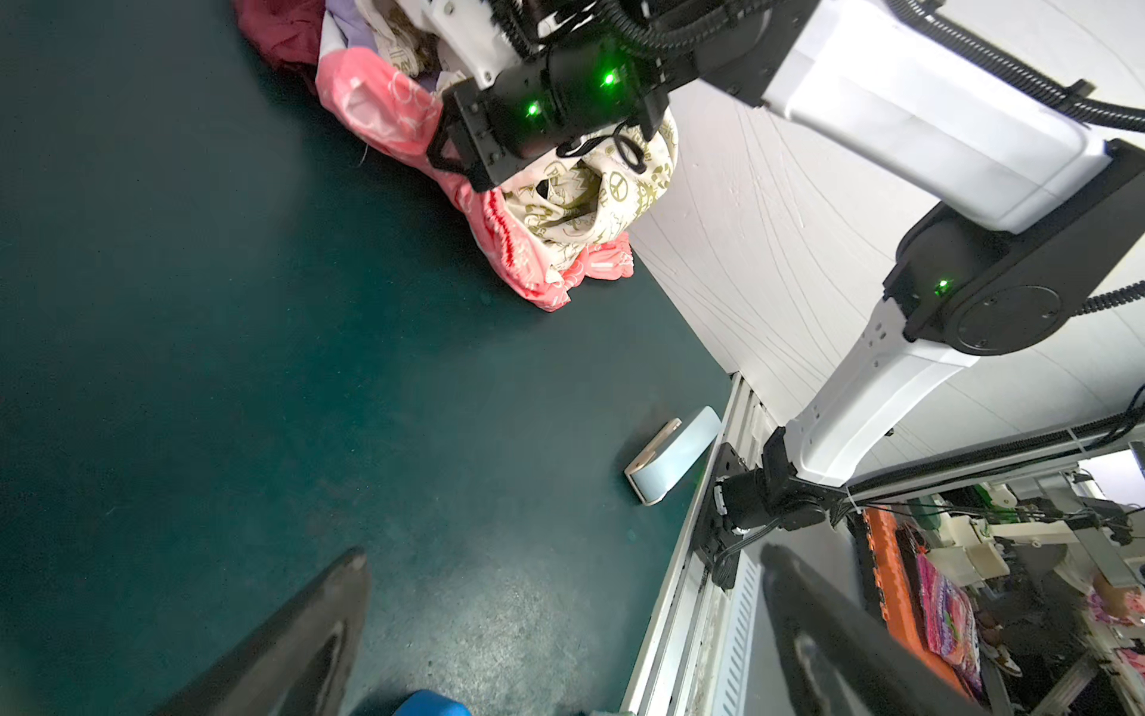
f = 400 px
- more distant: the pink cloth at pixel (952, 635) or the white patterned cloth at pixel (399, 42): the pink cloth
